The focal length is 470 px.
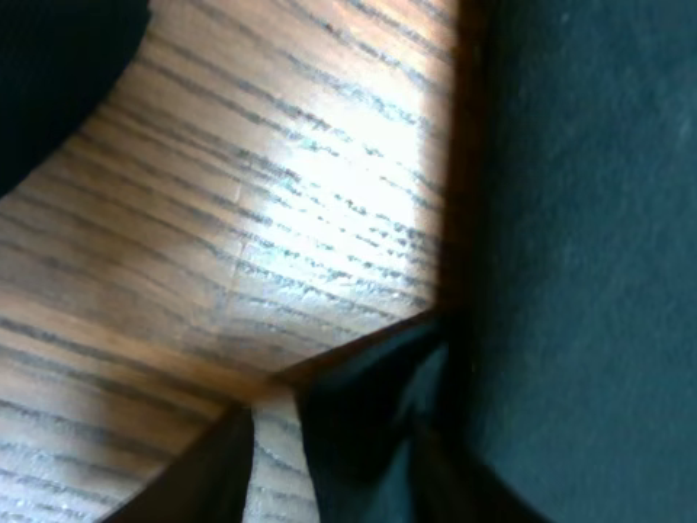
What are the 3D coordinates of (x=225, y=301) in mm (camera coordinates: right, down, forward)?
(-24, 8, 91)

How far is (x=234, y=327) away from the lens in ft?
0.304

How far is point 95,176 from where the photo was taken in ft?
0.265

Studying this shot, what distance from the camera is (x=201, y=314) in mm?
90

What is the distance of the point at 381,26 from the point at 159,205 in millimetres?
55

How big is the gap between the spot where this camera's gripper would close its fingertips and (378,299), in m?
0.028

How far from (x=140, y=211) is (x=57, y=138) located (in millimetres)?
17

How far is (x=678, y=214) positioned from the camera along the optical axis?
0.109 m

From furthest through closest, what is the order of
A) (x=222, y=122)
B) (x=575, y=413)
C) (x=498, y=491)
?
(x=575, y=413), (x=222, y=122), (x=498, y=491)

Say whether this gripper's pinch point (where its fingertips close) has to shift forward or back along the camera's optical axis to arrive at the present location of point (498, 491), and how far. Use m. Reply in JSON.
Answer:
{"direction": "back", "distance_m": 0.032}

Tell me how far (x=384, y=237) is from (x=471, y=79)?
0.038 meters

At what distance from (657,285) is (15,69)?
0.429 ft

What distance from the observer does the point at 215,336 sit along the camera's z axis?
0.092m

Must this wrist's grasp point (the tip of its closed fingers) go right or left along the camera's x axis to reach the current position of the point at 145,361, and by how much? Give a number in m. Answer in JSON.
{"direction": "left", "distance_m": 0.035}

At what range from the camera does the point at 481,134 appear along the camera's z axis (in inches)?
3.98

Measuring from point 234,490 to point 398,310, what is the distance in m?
0.048

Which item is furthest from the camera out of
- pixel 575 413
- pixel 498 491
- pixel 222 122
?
pixel 575 413

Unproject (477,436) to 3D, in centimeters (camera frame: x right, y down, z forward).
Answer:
(2.8, 3.9, 10.5)

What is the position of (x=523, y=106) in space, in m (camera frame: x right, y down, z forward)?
(0.035, -0.031, 0.095)

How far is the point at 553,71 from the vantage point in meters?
0.094

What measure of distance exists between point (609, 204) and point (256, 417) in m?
0.088

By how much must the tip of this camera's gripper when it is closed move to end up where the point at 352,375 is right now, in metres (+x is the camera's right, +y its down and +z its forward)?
(0.005, -0.010, 0.006)

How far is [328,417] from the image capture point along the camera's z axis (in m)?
0.100

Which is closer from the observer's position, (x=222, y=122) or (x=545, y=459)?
(x=222, y=122)

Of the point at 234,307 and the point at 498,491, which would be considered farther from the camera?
the point at 234,307

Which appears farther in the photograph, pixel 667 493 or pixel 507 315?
pixel 667 493

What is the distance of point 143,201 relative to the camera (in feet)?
0.275
